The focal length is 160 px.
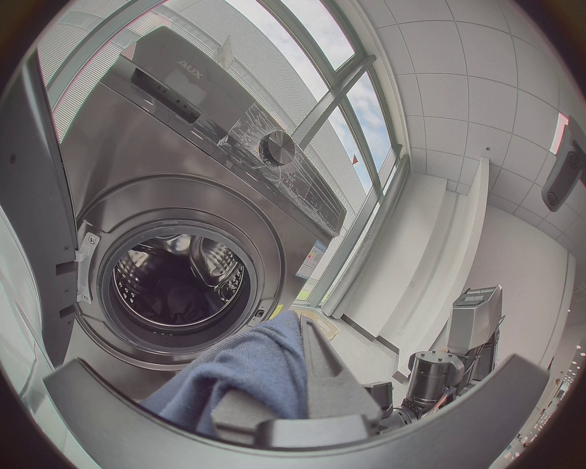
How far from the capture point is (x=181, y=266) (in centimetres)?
47.2

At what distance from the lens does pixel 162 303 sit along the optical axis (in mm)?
343

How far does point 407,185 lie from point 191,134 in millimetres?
3177

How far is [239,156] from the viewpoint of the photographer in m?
0.218

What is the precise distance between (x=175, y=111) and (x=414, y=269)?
2810 millimetres

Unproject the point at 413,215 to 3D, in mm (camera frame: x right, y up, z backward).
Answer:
(1975, 306, -2219)

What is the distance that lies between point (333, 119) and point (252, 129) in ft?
4.607

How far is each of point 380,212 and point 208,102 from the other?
2.521 meters

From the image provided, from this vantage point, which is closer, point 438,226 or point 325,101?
point 325,101

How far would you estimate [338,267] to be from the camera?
2.054 meters

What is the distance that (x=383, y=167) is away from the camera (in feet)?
7.010

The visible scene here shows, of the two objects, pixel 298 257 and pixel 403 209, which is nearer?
pixel 298 257

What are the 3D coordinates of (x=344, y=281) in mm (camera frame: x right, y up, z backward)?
(706, -661, -2078)

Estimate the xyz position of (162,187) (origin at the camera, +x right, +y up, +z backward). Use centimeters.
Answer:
(-18.1, 6.5, -17.6)

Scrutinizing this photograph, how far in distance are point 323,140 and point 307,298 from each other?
1.920m

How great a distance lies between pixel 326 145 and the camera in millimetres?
1299

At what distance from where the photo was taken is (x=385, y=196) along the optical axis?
2251mm

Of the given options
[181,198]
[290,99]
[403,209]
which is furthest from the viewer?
[403,209]

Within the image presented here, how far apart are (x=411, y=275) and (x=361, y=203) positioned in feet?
4.417

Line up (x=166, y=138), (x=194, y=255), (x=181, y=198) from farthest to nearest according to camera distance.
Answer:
1. (x=194, y=255)
2. (x=181, y=198)
3. (x=166, y=138)

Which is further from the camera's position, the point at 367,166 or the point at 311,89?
the point at 367,166

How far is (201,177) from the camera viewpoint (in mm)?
204

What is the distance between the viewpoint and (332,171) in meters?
1.497
